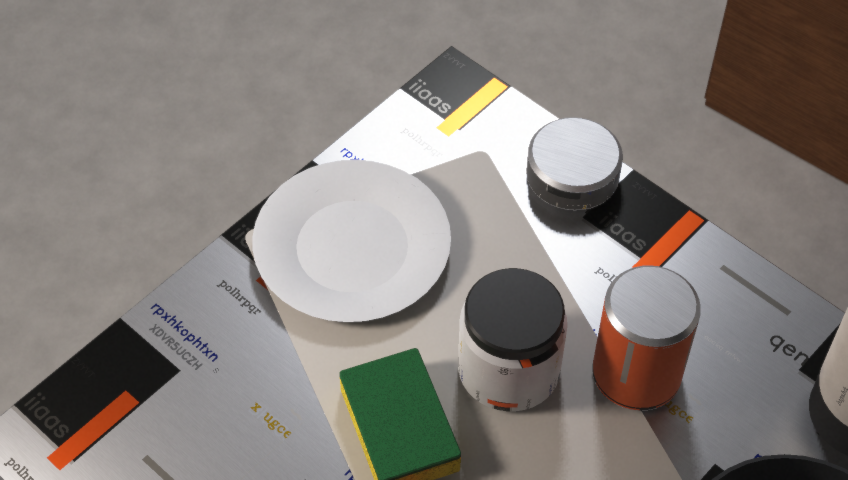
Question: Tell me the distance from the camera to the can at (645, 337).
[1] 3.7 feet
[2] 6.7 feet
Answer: [1] 3.7 feet

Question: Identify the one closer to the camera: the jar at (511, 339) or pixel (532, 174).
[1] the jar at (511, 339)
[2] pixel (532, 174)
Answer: [1] the jar at (511, 339)

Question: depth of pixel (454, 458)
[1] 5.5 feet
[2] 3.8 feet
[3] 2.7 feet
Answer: [2] 3.8 feet

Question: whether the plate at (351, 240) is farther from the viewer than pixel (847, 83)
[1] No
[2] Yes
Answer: [1] No

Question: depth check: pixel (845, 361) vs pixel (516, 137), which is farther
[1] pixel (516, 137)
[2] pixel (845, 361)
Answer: [1] pixel (516, 137)

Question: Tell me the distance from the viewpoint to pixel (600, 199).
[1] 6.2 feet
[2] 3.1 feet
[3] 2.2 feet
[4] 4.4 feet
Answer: [4] 4.4 feet

